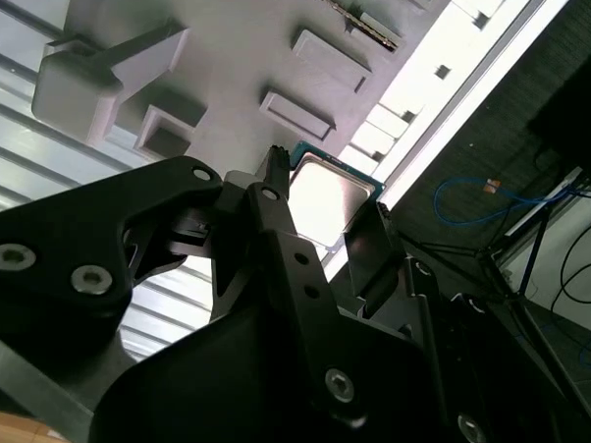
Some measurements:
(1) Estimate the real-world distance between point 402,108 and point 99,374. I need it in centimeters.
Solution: 29 cm
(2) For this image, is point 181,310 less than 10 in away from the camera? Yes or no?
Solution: no
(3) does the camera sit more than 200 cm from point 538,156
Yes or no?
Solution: no
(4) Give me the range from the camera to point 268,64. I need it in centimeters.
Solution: 28 cm
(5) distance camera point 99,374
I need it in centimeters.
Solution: 6 cm
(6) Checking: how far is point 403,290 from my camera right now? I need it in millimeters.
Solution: 112 mm
